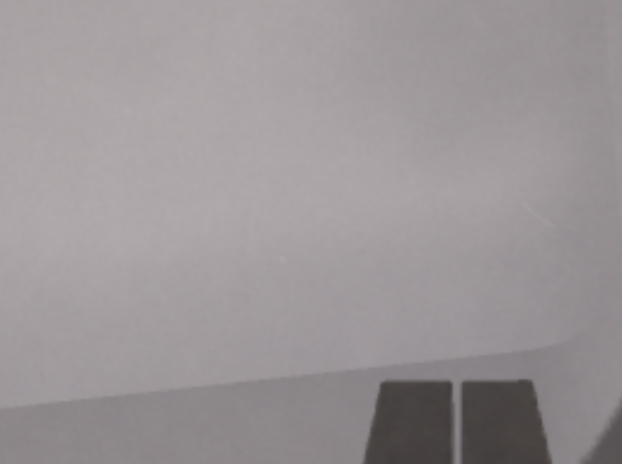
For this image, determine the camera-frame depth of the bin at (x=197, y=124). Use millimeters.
205 mm.
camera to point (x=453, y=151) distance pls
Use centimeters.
19.9 cm.
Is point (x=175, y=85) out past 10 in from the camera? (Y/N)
N.
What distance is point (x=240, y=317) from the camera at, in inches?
8.6 in.
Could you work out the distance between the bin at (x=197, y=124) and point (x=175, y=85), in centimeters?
0.9 cm.
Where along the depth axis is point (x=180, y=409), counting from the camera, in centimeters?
21.7 cm.
